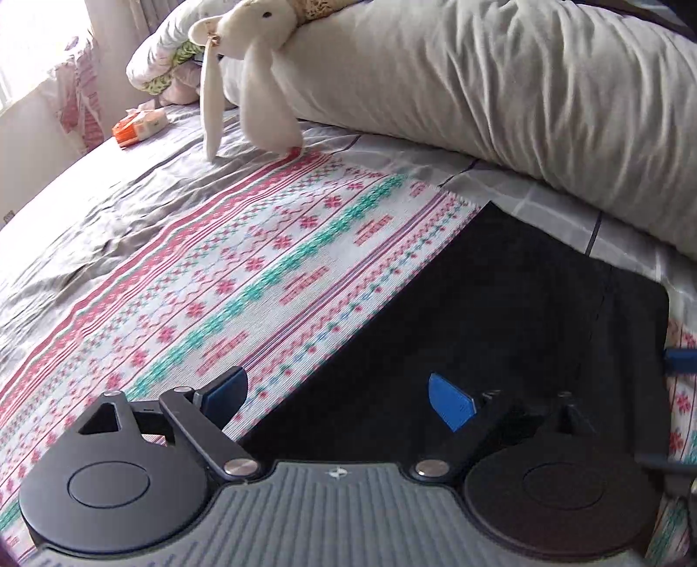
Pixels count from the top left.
Give the pixel coordinates of a stuffed rabbit.
253,66
What depth would a depth sensor at the camera report for the surface at 268,228? Answer in a sentence.
It's roughly 241 millimeters from the lens.
Distance of the big beige pillow located at 501,87 from camera < 380 millimeters?
Yes
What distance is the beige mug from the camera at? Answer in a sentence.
The camera can't see the beige mug from here.
Now determine: the surface at 470,425 or the surface at 292,424, which is farther from the camera? Tell me briefly.
Looks like the surface at 292,424.
What is the true 3D distance from the patterned blanket located at 244,279 to the surface at 251,183? Answer in a sentence.
It comes to 138 millimeters.
